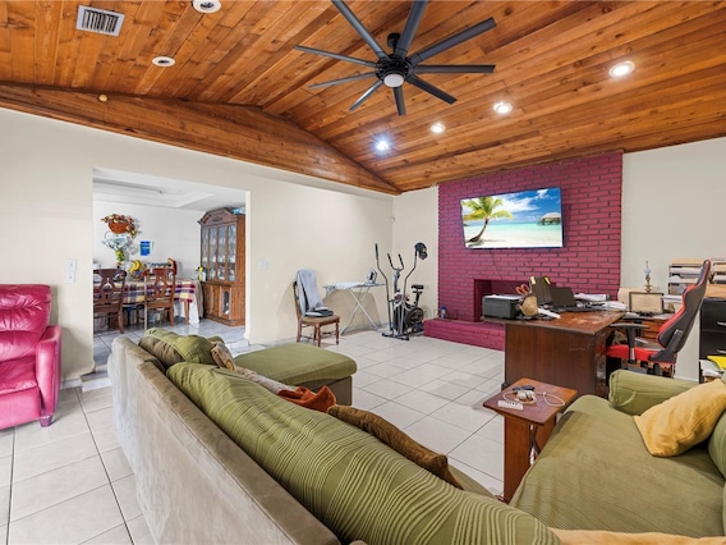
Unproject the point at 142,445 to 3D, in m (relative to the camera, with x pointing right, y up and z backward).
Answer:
(-1.03, -0.81, -1.64)

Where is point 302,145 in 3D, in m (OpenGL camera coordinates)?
(-0.93, 1.94, -5.38)

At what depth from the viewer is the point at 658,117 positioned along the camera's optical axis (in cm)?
393

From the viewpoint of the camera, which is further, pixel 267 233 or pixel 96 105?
pixel 267 233

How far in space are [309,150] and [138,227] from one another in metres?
4.28

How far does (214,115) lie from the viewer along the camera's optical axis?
4.40 meters

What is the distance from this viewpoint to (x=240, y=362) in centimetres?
266

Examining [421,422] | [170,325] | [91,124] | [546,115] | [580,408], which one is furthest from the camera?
[170,325]

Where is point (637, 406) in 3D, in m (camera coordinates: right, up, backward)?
(1.46, -0.71, -1.91)

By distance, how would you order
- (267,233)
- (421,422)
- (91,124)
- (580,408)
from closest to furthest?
(580,408), (421,422), (91,124), (267,233)

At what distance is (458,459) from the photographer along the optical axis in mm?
2295

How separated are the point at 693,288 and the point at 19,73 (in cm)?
546

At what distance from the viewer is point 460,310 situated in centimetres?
624

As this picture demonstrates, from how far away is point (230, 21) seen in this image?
2.70 metres

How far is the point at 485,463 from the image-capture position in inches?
89.0

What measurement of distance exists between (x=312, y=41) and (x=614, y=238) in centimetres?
439

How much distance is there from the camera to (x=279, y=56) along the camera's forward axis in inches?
133

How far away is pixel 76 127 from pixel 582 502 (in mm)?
4789

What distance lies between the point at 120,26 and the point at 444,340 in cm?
522

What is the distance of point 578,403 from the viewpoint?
204cm

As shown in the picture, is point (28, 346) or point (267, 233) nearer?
point (28, 346)

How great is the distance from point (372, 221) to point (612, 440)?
546 cm

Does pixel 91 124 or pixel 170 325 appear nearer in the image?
pixel 91 124
